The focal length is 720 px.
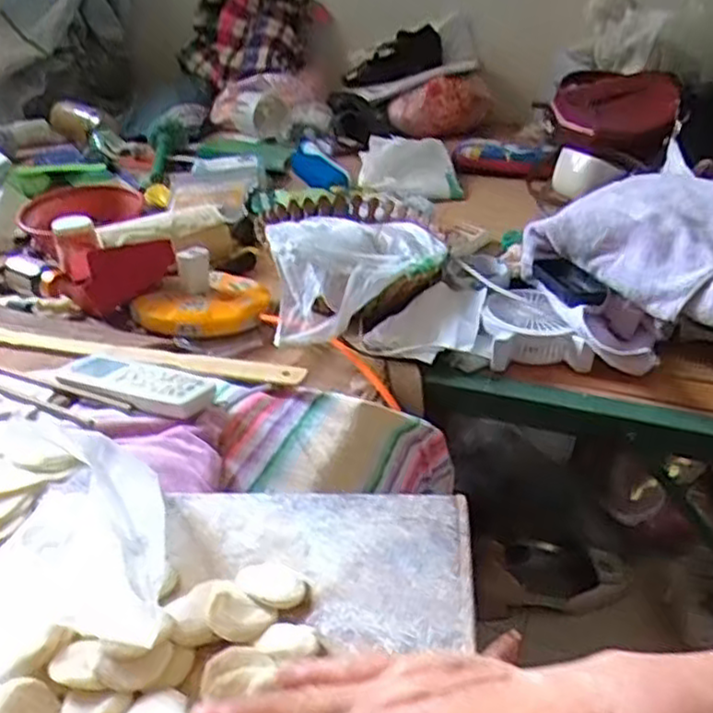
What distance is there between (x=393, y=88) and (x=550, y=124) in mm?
470

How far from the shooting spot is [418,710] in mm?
270

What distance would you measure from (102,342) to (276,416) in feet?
0.801

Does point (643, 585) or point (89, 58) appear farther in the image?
point (89, 58)

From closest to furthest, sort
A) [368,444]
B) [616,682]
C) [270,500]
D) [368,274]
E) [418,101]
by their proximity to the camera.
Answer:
1. [616,682]
2. [270,500]
3. [368,444]
4. [368,274]
5. [418,101]

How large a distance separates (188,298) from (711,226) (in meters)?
0.630

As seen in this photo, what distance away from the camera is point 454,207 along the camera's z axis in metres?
1.291

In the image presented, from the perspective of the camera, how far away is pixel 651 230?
86.7cm

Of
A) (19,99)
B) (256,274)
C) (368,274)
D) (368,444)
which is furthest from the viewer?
(19,99)

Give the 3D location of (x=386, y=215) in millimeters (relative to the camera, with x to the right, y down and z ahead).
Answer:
(45, -213, 1091)

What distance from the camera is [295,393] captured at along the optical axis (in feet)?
2.251

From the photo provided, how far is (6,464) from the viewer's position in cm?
51.5

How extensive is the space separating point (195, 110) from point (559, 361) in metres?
1.281

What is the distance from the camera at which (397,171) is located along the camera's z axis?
1359 mm

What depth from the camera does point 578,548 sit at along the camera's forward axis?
1145mm

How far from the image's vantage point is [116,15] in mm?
2026

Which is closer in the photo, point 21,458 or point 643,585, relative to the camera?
point 21,458

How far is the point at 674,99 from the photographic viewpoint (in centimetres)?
128.5

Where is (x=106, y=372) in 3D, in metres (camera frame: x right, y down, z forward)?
(-0.233, 0.015, 0.673)

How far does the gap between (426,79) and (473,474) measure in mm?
949

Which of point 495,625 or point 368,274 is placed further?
point 495,625

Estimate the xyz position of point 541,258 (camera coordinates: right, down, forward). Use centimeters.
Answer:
(24.0, -12.8, 94.2)

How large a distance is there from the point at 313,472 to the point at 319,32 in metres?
1.467
